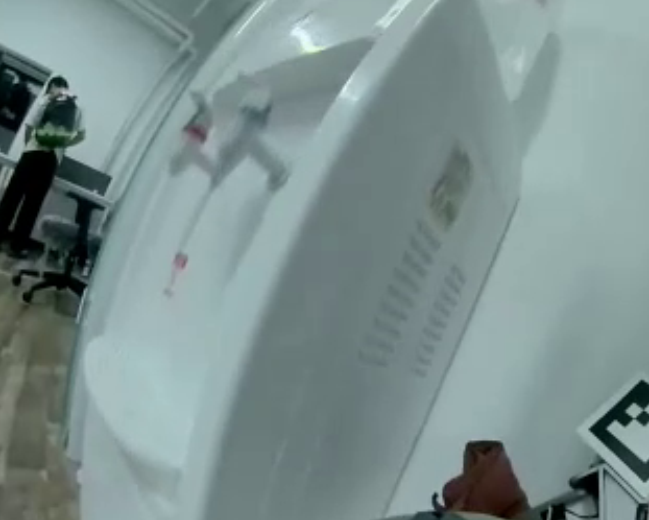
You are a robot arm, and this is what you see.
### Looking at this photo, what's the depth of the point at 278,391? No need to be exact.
19 centimetres.

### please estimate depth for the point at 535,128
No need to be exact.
42 centimetres.

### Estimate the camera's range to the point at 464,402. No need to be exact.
32 centimetres.

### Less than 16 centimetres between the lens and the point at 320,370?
No.

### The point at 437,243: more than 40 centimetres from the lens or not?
No.

